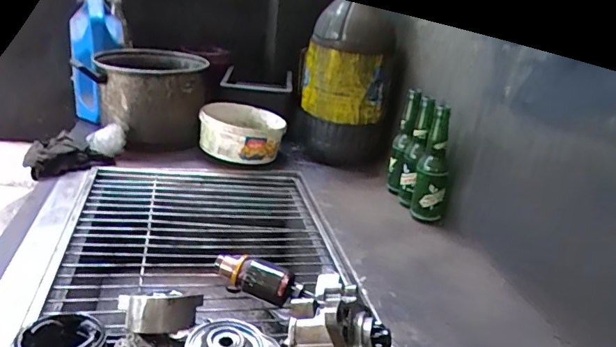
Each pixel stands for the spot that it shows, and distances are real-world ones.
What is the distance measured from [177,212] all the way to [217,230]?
0.084 metres

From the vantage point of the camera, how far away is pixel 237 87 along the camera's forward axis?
4.073 ft

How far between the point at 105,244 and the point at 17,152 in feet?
2.857

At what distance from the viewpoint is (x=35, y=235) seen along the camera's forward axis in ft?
2.373

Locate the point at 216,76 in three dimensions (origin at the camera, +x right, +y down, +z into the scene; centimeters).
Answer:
(-25.5, -27.1, 130.0)

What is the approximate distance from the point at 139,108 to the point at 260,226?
0.406m

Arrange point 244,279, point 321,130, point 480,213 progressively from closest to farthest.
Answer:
point 244,279 → point 480,213 → point 321,130

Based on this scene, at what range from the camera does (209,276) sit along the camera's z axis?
683 mm

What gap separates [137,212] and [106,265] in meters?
0.158

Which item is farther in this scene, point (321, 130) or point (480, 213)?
point (321, 130)

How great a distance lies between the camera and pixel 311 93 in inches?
42.74

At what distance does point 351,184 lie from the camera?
3.475ft

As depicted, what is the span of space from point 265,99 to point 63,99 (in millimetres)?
762

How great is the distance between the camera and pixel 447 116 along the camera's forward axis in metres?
0.770

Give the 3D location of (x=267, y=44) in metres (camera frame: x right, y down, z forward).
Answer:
(-0.133, -0.423, 1.527)

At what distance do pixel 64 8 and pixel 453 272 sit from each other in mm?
1371

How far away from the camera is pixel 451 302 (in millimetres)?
671

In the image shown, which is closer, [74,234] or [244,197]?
[74,234]

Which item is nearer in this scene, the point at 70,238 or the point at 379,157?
the point at 70,238

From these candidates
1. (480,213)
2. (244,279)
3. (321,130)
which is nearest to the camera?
(244,279)

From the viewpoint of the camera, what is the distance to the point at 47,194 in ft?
2.757

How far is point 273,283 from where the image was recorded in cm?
63.9

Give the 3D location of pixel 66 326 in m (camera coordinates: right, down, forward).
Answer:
(-0.247, 0.156, 0.476)
